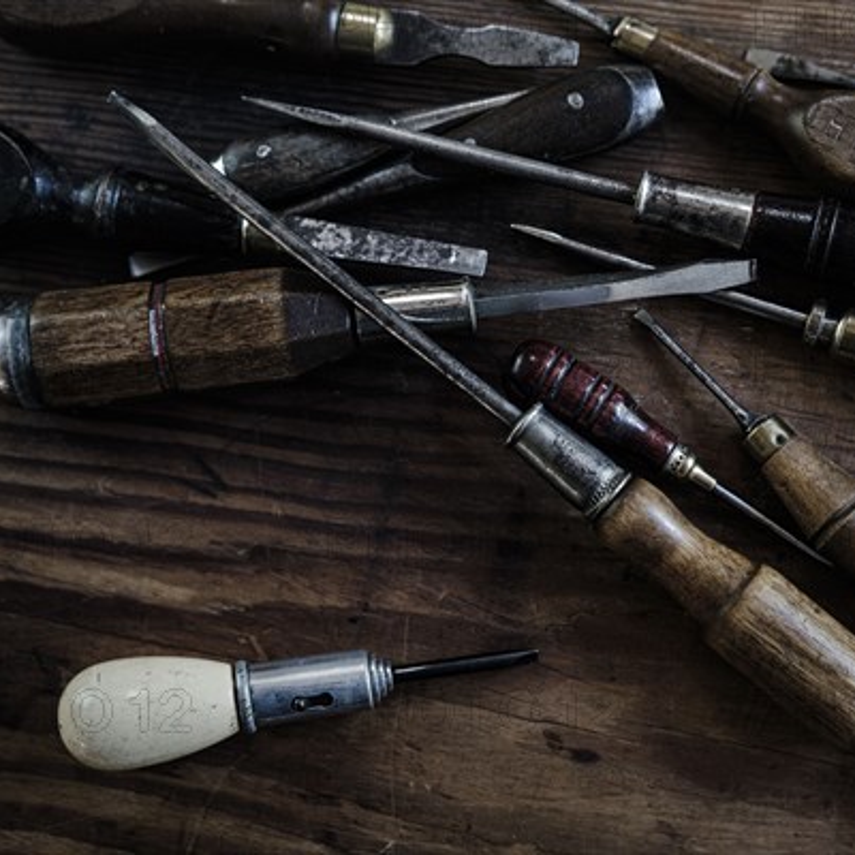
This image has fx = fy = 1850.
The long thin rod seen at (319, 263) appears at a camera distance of 480 millimeters.
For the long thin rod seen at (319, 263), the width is 5 millimeters.
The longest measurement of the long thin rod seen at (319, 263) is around 135 millimeters.
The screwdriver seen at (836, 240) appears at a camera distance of 483 millimeters.
